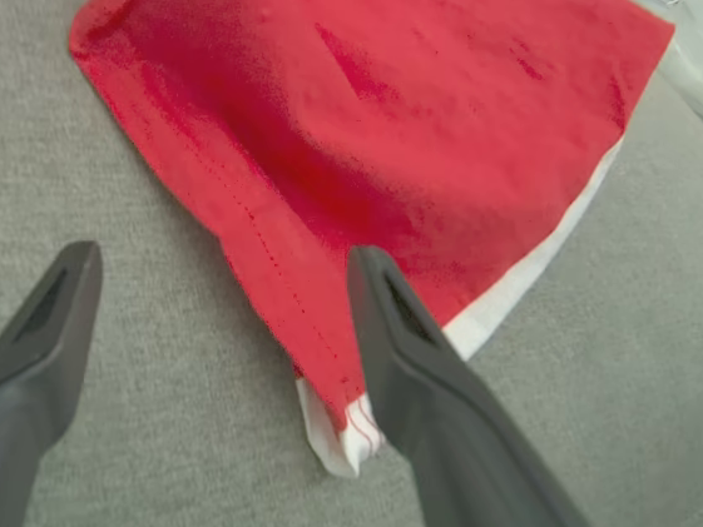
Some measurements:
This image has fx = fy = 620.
Input: Farther one, the point at (509, 306) or the point at (232, 403)?
Output: the point at (509, 306)
Input: what depth is the point at (268, 401) at
Answer in cm. Round it. Say it as you would aloud.
Output: sixteen centimetres
Input: How far from the point at (509, 306) is the point at (87, 127) (cm)? Round it. Say it as you would aloud.
Output: sixteen centimetres
Input: Estimate depth: the point at (298, 368). Answer in cm. Round it. Say it as you would aloud.
Output: fifteen centimetres
Input: Guess how far the point at (308, 86) is from the lens. Answer in cm. Round it. Say it as you would aloud.
Output: seventeen centimetres
